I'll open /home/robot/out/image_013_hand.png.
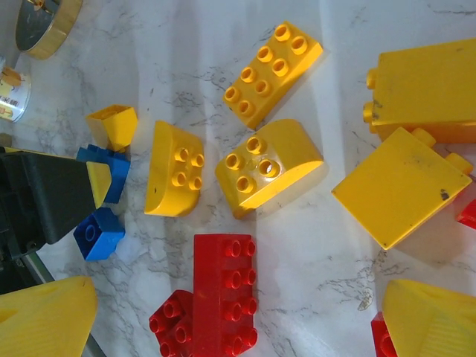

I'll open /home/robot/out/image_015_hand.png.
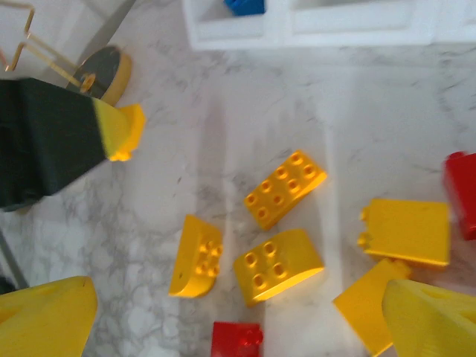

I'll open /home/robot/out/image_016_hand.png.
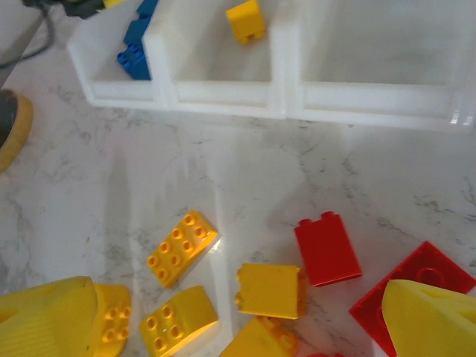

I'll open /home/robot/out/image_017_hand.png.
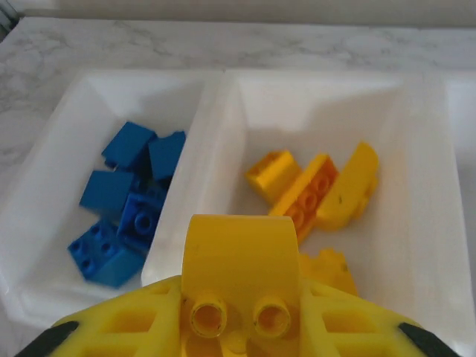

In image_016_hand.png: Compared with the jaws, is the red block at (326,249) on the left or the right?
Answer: right
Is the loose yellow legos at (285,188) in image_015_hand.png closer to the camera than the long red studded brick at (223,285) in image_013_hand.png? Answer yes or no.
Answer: no
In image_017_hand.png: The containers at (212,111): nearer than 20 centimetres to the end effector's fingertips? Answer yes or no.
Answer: yes
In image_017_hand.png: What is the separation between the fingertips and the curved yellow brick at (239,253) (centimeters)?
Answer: ~2.1 centimetres
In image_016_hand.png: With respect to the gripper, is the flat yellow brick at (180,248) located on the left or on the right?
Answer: left
